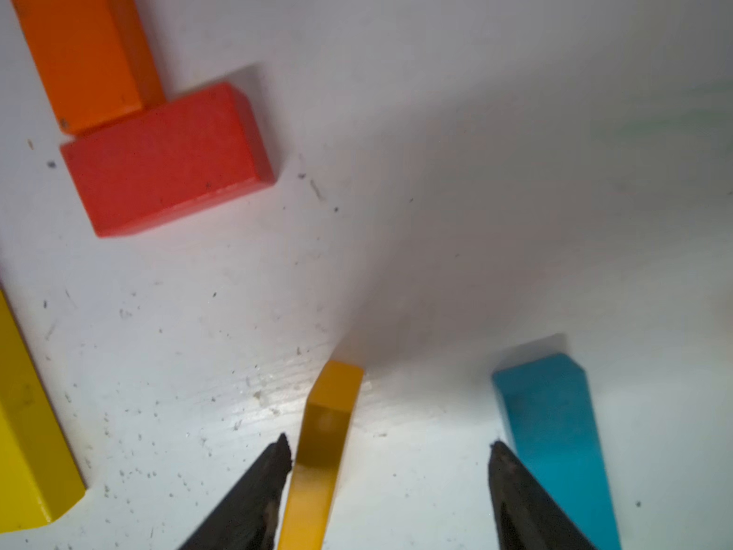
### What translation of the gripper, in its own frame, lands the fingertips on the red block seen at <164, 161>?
0.069 metres to the left, then 0.075 metres up, then 0.042 metres forward

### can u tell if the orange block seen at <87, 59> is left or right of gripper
left

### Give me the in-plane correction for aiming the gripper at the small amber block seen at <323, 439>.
0.018 metres to the left, then 0.003 metres up

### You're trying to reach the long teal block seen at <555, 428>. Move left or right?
right

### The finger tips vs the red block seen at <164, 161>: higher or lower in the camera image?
lower

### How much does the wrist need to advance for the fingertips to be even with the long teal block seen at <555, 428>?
around 0.016 metres

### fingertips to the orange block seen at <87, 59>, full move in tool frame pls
0.091 metres to the left, then 0.101 metres up, then 0.051 metres forward

